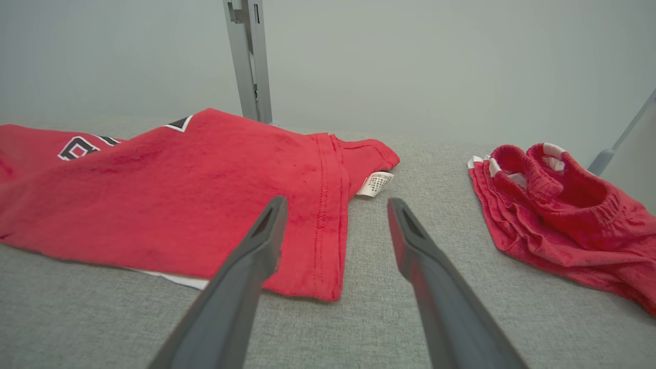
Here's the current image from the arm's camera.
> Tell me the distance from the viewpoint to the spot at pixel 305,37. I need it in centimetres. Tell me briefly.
Approximately 55.0 centimetres.
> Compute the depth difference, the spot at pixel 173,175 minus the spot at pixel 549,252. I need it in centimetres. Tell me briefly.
Approximately 3.0 centimetres.
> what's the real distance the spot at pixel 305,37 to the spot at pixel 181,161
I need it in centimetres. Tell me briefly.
That's roughly 46.4 centimetres.
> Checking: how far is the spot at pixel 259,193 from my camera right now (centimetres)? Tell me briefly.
19.9 centimetres from the camera.
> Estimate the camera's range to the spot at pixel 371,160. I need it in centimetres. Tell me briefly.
Around 26.3 centimetres.
